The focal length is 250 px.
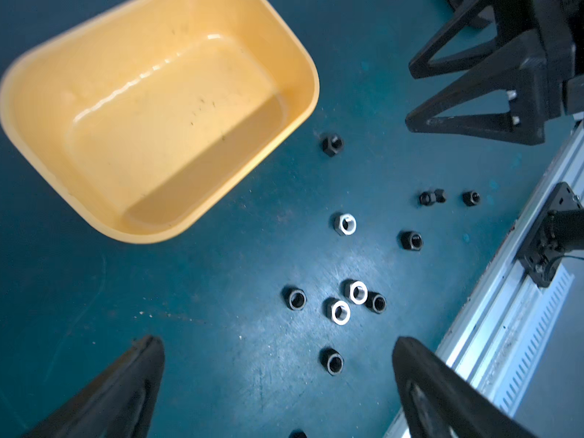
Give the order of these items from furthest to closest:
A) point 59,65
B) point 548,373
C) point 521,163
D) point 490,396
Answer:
point 521,163 > point 548,373 > point 490,396 > point 59,65

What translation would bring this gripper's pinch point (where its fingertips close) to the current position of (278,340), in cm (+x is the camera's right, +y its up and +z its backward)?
(-1.0, -7.4, -17.0)

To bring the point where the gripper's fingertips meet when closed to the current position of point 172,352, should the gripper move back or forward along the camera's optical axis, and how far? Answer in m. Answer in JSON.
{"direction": "forward", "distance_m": 0.133}

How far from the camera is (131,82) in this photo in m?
0.240

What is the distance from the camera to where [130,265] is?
22.5 cm

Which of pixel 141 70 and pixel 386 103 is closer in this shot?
pixel 141 70

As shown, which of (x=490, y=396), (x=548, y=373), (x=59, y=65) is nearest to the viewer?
(x=59, y=65)

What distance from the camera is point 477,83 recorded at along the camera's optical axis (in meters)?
0.173

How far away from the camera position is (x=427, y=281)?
348mm

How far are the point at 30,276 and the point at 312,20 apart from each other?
1.376 feet

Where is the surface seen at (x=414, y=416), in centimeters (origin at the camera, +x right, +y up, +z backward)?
(4.2, -6.4, -8.9)

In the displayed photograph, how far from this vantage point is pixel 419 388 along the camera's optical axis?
8.5cm

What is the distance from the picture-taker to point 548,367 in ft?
1.328

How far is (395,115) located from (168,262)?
0.355 meters

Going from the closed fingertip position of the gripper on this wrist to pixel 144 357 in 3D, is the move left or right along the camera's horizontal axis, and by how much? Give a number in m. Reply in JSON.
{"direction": "left", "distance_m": 0.045}

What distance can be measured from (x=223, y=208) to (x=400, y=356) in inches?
8.30

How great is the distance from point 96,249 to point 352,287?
0.266 m

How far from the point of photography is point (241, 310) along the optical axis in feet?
0.842

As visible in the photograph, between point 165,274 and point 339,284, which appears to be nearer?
point 165,274

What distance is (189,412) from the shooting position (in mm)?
229

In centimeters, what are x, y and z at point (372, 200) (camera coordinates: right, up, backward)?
(10.6, 2.3, -33.4)

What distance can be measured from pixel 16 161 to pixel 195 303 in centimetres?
20.0

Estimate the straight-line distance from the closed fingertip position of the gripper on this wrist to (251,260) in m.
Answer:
0.175

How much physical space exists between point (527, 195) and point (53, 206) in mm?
670

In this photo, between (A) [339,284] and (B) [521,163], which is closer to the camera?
(A) [339,284]

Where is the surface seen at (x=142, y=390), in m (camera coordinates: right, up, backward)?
(-0.050, -0.054, -0.081)

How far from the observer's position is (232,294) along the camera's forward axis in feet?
0.838
